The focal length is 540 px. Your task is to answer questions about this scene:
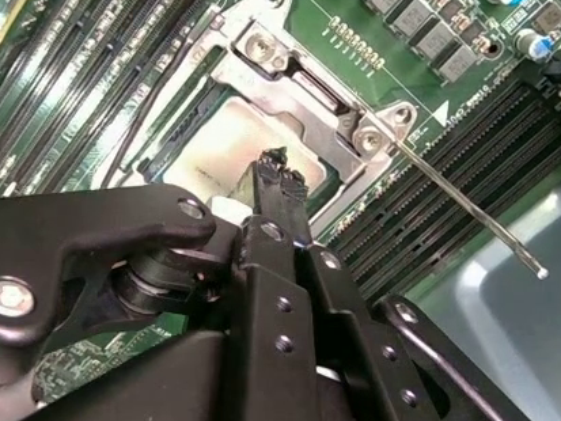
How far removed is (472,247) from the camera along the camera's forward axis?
0.682ft

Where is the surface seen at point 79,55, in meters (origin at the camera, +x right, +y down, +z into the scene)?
(-0.060, -0.046, 0.156)

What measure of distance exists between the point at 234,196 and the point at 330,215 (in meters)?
0.042

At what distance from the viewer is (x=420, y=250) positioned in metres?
0.204

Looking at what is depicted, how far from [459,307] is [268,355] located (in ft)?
0.468

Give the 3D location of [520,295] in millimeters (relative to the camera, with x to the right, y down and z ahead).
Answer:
(82, 29, 192)

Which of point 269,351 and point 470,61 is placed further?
point 470,61

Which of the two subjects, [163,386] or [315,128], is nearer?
[163,386]

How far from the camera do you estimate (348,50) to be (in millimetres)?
167

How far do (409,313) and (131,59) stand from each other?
10.7 centimetres

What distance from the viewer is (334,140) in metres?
0.172

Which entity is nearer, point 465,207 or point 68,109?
point 68,109

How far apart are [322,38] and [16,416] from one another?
13.6 centimetres

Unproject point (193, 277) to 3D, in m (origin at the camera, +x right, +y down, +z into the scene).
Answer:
(-0.018, 0.014, 0.112)

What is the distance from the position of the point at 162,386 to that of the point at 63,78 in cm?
11.9

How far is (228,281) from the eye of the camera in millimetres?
115

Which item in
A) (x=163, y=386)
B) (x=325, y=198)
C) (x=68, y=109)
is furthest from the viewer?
(x=325, y=198)

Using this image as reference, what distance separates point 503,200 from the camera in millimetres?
195

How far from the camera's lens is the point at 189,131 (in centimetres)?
16.9

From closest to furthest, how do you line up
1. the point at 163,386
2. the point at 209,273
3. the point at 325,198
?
the point at 163,386 < the point at 209,273 < the point at 325,198

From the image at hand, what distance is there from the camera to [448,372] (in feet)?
0.355

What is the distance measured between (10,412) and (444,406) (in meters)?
0.081

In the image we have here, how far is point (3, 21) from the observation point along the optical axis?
15.1 centimetres
